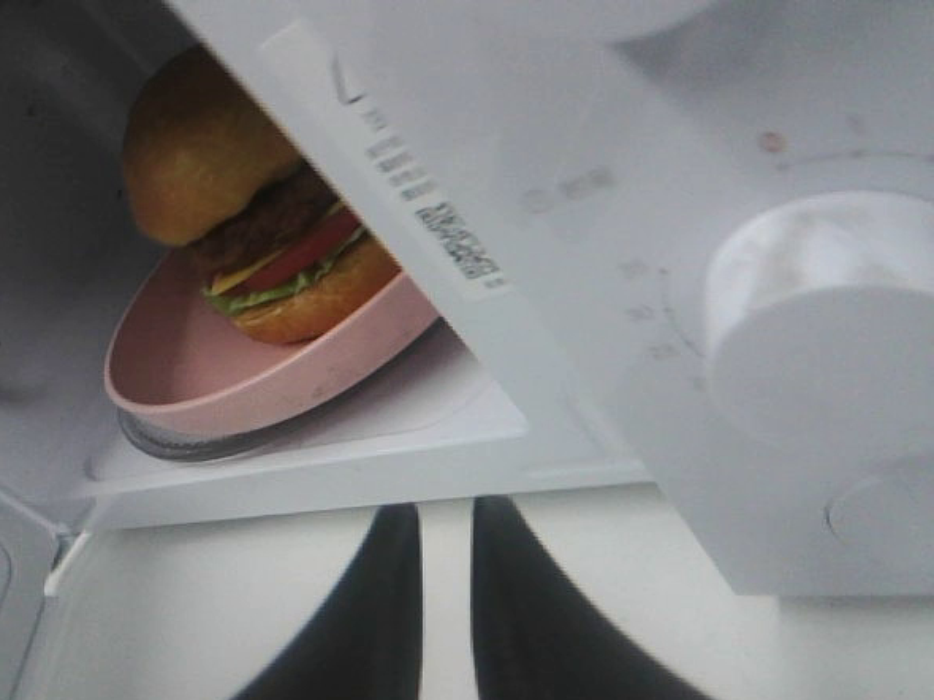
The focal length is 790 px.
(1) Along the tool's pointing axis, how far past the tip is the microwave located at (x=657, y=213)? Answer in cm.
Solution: 1.7 cm
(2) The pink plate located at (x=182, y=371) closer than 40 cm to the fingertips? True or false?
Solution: true
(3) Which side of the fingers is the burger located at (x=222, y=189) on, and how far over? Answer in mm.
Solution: left by 70 mm
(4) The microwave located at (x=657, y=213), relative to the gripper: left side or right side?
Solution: right
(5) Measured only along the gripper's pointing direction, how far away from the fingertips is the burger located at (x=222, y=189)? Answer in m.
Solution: 0.176 m
